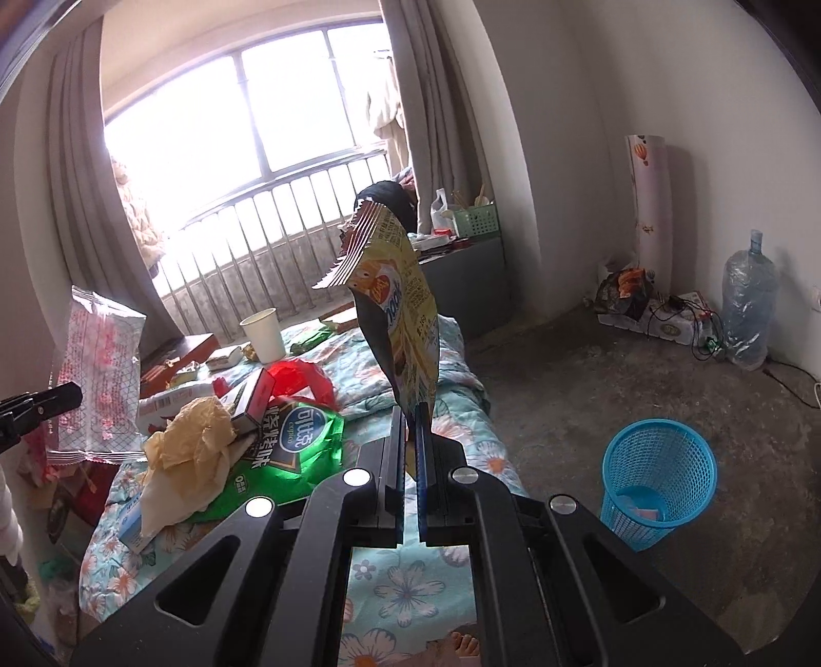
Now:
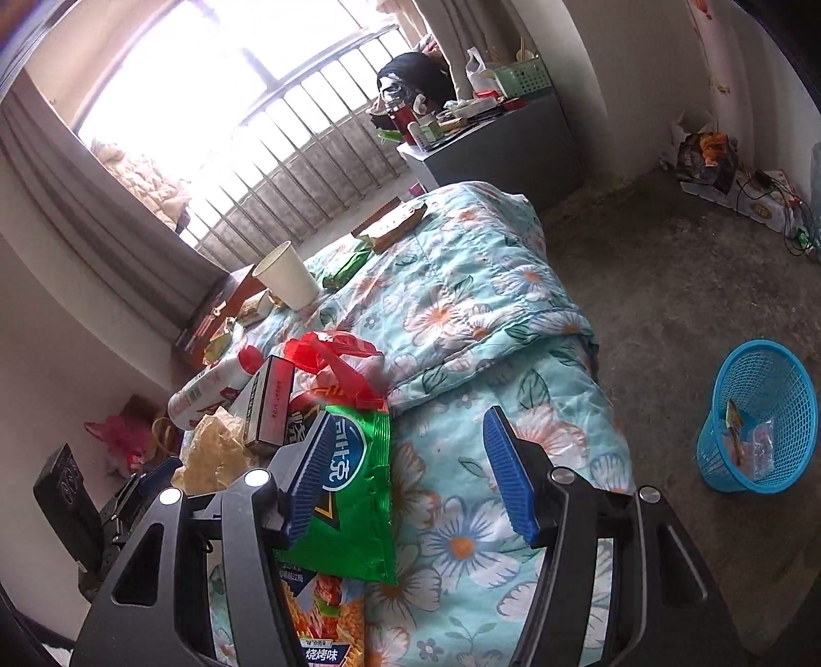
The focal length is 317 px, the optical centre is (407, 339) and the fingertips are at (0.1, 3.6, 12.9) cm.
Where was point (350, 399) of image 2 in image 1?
[317, 401]
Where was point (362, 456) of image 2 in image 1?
[322, 430]
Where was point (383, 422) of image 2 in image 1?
[339, 417]
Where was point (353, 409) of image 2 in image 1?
[319, 406]
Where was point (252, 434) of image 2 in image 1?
[240, 411]
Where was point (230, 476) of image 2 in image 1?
[214, 436]
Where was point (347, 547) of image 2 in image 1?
[304, 483]
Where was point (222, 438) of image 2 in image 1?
[217, 407]
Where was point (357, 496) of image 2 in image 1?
[318, 450]
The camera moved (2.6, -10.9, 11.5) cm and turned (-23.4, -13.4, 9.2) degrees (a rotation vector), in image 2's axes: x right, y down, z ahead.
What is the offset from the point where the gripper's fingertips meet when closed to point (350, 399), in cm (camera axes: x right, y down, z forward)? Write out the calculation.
Match in image 1: (317, 401)
Lens distortion: small
With the camera's turn undone = (317, 401) rotated by (23.4, 13.4, -9.2) degrees = (394, 277)
Disparity in y = 277 - 399 = -122 px
Pixels from centre = 277 - 339 = -62 px
Depth = (focal length * move down - pixels from centre * move ahead) / disparity = (317 * (-10.9) - (-62) * 11.5) / (-122) = (-3455.3 - (-713)) / (-122) = -2742.3 / (-122) = 22.5 cm
Right of the camera ~ -4.1 cm
Down from the camera ~ 4.4 cm
From the fingertips = (right, down, depth) - fingertips = (-4.1, 4.4, 22.5) - (0.1, 3.6, 12.9) = (-4.2, 0.8, 9.6) cm
Is that point where the fingertips would close? no
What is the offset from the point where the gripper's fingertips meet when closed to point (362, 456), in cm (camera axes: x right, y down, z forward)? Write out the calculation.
Match in image 1: (322, 430)
Lens distortion: small
With the camera's turn undone = (322, 430) rotated by (23.4, 13.4, -9.2) degrees = (405, 303)
Disparity in y = 303 - 456 = -153 px
Pixels from centre = 303 - 339 = -36 px
Depth = (focal length * move down - pixels from centre * move ahead) / disparity = (317 * (-10.9) - (-36) * 11.5) / (-153) = (-3455.3 - (-414)) / (-153) = -3041.3 / (-153) = 19.9 cm
Right of the camera ~ -3.0 cm
Down from the camera ~ 7.8 cm
From the fingertips = (right, down, depth) - fingertips = (-3.0, 7.8, 19.9) - (0.1, 3.6, 12.9) = (-3.1, 4.2, 7.0) cm
Is that point where the fingertips would close? no
